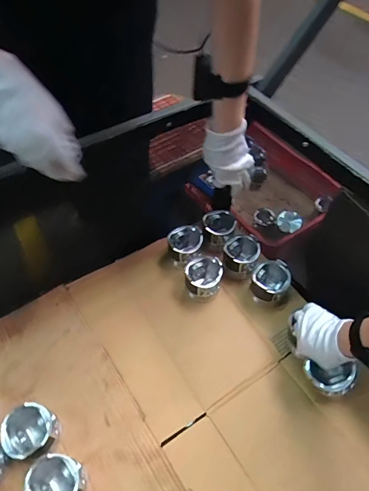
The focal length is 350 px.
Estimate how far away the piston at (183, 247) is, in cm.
84.7
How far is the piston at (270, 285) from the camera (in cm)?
78.5
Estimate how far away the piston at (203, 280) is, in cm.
79.8
